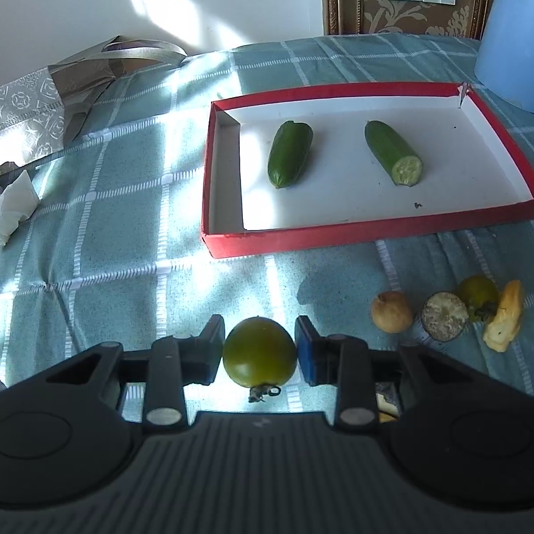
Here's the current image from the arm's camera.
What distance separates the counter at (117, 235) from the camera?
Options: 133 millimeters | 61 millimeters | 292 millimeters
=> 292 millimeters
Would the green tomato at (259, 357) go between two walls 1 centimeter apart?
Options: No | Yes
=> No
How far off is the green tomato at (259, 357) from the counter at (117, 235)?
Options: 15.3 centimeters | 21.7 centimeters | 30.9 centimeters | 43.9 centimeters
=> 21.7 centimeters
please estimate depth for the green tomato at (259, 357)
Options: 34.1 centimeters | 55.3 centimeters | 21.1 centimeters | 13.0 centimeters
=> 13.0 centimeters
